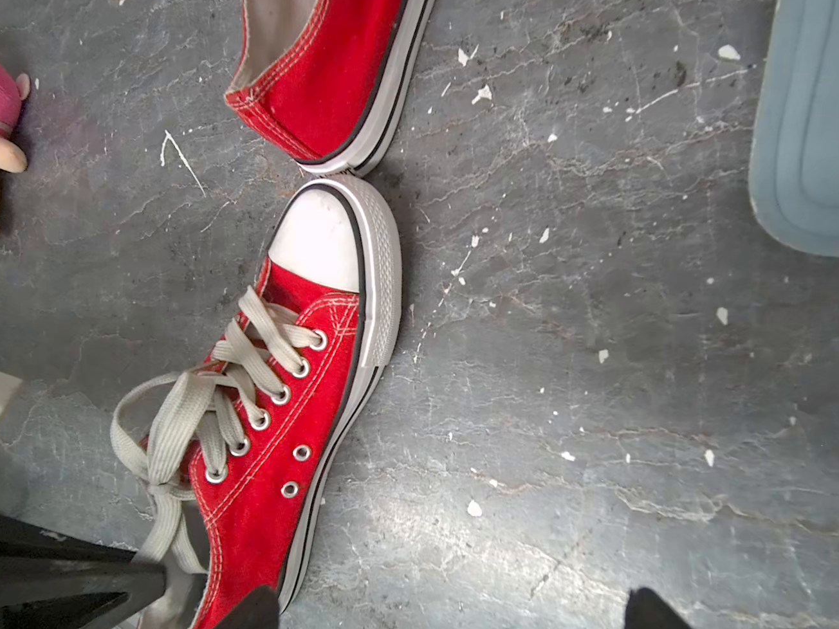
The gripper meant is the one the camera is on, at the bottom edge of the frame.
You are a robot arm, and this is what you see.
Tell me the distance from the camera to the shoe at (256, 416).
A) 217mm
B) 48mm
C) 102mm
A) 217mm
